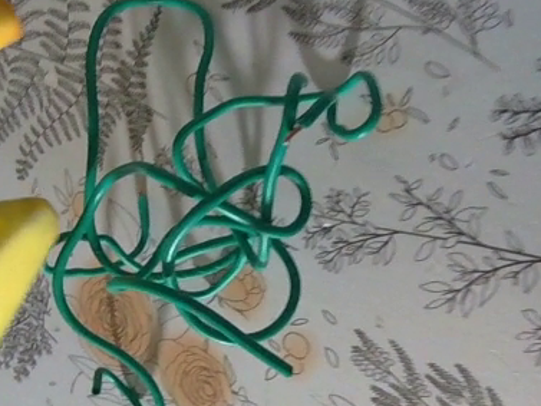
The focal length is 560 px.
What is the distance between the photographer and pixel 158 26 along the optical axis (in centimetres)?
18.7

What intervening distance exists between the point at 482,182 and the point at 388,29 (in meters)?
0.047

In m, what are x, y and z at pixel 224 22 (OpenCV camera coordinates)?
(-0.014, -0.055, 0.175)

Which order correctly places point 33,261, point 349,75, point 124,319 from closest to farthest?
point 33,261 → point 349,75 → point 124,319

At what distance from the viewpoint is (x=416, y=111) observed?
147 millimetres

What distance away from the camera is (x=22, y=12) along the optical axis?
0.219 m

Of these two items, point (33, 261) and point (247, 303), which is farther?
point (247, 303)

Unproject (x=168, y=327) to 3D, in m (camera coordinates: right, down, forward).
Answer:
(-0.035, 0.043, 0.193)

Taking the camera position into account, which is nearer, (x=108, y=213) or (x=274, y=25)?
(x=274, y=25)

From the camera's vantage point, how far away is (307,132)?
16.3cm

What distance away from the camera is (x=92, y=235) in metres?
0.193

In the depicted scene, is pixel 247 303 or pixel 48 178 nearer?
pixel 247 303

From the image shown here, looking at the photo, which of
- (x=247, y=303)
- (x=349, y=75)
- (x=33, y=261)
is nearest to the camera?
(x=33, y=261)

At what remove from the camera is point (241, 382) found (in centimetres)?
17.9

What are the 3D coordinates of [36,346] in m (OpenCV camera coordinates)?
(-0.096, 0.059, 0.228)

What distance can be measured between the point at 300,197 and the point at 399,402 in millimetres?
64

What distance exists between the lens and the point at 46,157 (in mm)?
218

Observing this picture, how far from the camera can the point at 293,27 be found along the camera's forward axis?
0.536 feet

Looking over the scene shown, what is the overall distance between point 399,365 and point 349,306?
0.070ft

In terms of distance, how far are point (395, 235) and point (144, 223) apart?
0.088m

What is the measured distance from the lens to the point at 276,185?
16.8 cm

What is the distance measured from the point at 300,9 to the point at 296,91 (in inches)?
0.93

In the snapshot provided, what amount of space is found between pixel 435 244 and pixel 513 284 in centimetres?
2.1
